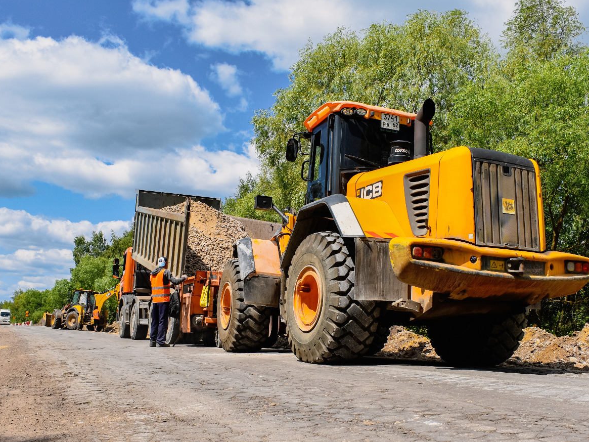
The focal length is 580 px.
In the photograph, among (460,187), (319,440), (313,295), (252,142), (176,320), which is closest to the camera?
(319,440)

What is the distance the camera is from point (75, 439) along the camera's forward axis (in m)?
3.02

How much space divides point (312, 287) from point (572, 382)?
275cm

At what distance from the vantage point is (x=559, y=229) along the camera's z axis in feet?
58.2

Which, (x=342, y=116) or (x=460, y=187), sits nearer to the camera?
(x=460, y=187)

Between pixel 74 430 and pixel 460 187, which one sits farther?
pixel 460 187

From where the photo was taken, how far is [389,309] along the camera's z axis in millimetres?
6206

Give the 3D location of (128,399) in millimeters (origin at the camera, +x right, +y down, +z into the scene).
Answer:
(-1191, 1284, 4142)

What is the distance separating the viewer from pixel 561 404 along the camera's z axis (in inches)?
145

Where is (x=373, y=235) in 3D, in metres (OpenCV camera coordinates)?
(0.78, 0.15, 5.71)

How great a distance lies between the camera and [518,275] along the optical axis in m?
5.24

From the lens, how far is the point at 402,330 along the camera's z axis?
40.3 ft

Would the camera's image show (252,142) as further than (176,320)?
Yes

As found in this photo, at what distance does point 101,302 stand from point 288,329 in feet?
64.2

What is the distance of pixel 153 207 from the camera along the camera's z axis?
14402 mm

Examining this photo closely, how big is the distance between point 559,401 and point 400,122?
4564mm

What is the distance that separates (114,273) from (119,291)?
1093 millimetres

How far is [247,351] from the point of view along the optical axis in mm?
8475

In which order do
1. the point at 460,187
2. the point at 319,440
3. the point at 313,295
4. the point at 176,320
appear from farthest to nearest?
the point at 176,320 → the point at 313,295 → the point at 460,187 → the point at 319,440

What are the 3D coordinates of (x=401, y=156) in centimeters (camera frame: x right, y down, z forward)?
(124, -75, 667)

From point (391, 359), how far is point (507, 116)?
460 inches

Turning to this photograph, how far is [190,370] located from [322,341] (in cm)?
139

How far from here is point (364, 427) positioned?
308cm
